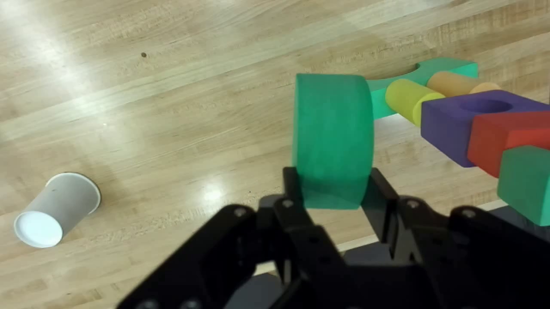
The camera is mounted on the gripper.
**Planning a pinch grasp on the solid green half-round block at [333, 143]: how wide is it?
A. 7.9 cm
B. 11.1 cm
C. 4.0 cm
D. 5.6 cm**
C.

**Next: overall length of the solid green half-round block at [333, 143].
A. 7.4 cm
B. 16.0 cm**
A.

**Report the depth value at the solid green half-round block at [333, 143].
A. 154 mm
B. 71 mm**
A.

